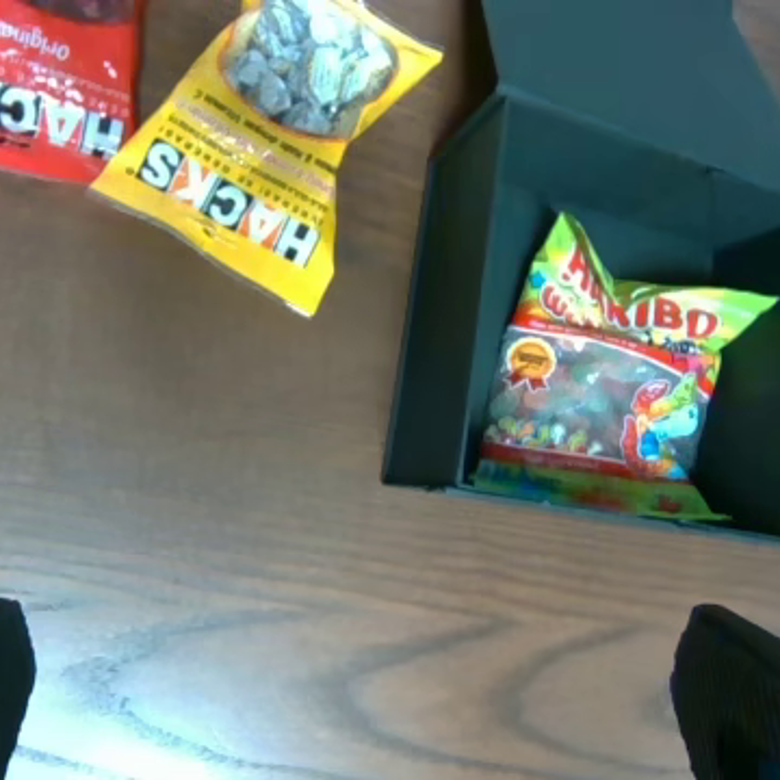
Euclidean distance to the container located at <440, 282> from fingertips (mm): 264
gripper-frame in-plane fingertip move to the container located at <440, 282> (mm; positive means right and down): (45, 31)
